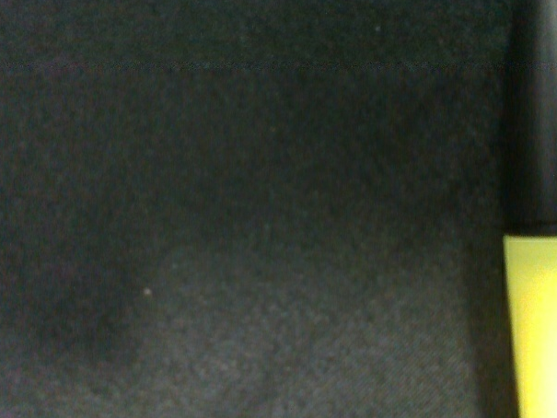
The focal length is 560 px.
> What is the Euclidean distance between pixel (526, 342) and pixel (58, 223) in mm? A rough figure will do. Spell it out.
seventy millimetres
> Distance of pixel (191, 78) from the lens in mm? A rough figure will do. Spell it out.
eighty-seven millimetres
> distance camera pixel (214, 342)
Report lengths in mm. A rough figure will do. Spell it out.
eighty-six millimetres
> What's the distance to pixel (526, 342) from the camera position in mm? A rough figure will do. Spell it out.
seventy-four millimetres
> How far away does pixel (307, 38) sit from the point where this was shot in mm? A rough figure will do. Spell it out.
eighty-six millimetres
